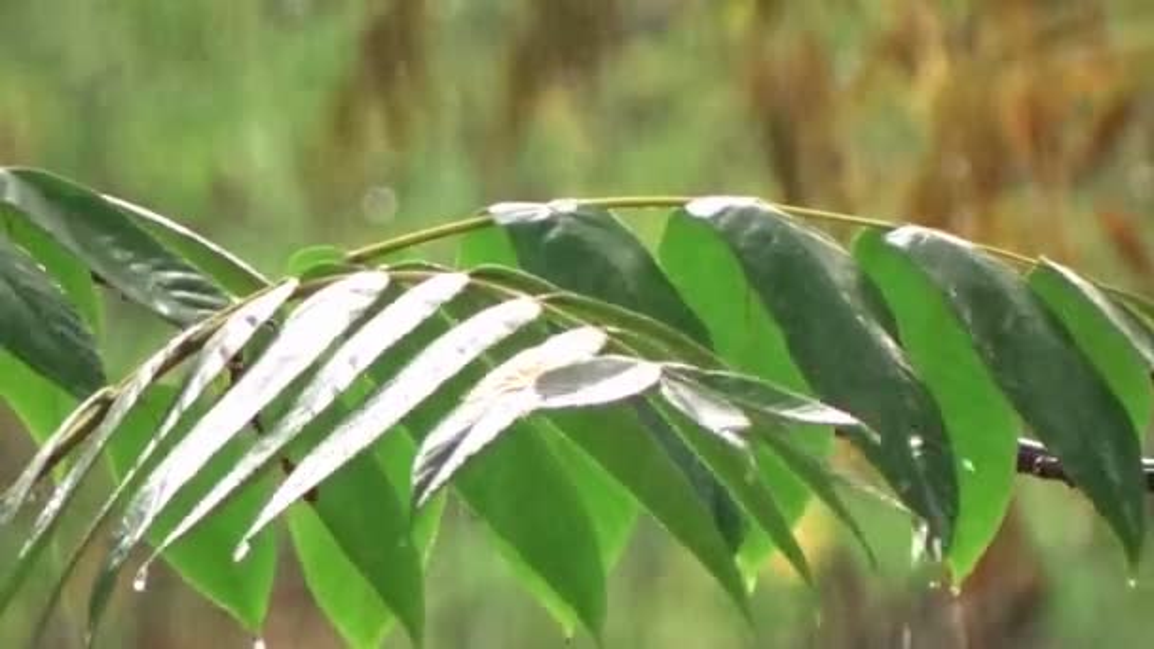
viewer distance to the green leaflet at (x=496, y=477)	769 millimetres
